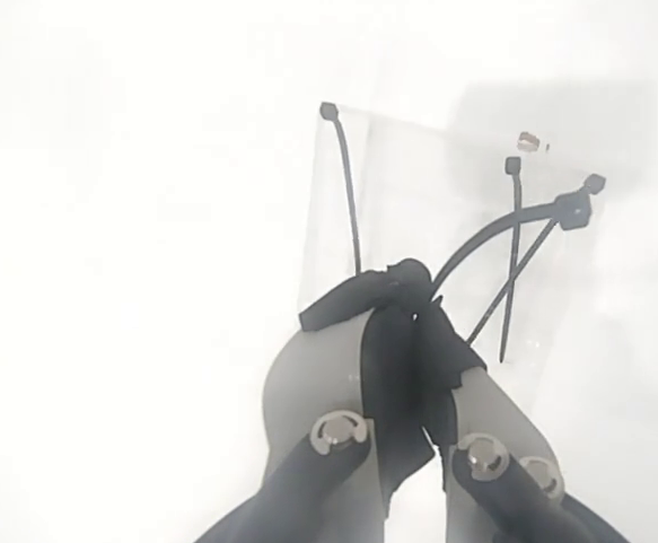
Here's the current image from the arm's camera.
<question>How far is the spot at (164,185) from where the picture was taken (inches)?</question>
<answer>10.1 in.</answer>
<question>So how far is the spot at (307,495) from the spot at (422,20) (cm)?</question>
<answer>17.0 cm.</answer>
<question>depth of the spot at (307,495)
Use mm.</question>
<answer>81 mm.</answer>
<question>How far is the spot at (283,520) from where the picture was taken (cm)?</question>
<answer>7.7 cm.</answer>
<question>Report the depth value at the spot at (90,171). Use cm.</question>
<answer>27.2 cm.</answer>
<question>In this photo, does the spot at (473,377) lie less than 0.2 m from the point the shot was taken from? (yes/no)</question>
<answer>Yes.</answer>
